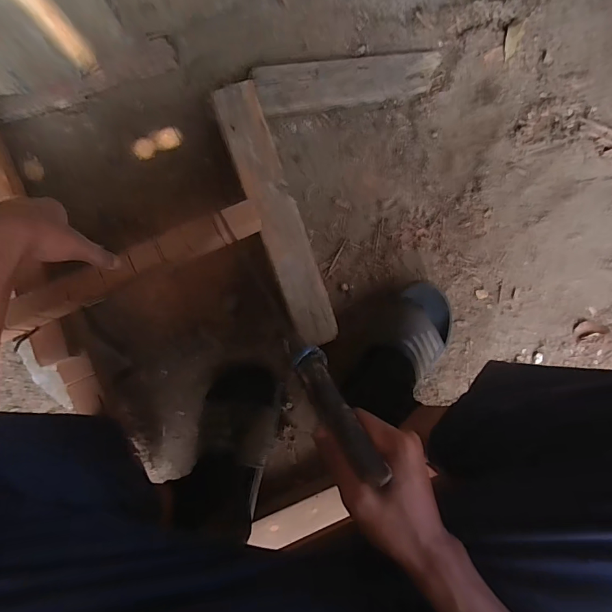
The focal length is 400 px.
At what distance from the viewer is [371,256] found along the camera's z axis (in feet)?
2.048

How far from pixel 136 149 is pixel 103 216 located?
0.112 m

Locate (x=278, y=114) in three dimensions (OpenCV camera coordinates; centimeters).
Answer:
(-4.3, -29.8, 62.1)

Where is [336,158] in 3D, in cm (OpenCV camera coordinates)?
(4.8, -23.3, 63.0)

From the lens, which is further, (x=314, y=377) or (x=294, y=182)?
(x=294, y=182)

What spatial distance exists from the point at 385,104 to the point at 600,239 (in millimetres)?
418

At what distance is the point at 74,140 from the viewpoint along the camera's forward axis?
0.577 metres

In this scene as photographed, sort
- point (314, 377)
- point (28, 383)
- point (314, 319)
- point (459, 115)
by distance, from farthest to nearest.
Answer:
1. point (459, 115)
2. point (28, 383)
3. point (314, 319)
4. point (314, 377)

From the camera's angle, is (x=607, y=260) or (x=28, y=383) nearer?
(x=28, y=383)

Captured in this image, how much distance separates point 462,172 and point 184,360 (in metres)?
0.525

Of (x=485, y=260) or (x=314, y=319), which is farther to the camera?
(x=485, y=260)

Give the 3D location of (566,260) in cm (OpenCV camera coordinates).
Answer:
(42.1, -7.4, 64.4)

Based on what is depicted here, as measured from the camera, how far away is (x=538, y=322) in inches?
24.96

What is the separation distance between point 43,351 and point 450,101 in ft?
2.245

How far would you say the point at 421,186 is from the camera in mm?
638

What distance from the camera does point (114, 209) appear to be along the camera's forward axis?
0.591 metres

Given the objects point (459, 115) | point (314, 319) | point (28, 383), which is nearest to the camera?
point (314, 319)

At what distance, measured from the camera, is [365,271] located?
0.619 meters

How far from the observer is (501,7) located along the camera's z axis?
637mm

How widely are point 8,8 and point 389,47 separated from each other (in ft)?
1.678

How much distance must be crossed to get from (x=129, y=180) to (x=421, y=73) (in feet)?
1.582

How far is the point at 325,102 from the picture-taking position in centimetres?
61.2

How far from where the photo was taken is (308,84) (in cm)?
60.3
